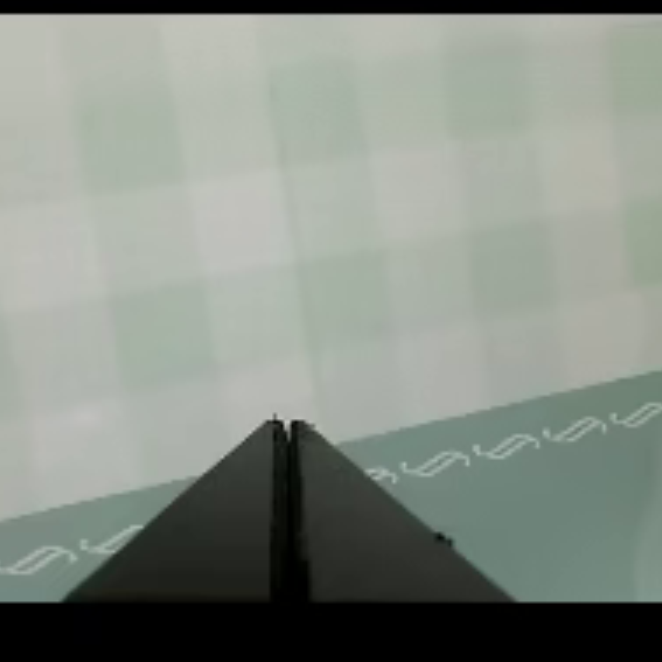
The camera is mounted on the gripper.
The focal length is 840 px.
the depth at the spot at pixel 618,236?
39.5 cm
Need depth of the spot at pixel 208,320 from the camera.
34.6 cm
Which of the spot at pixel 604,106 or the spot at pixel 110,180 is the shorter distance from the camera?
The spot at pixel 110,180
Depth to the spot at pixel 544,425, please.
39.1 cm
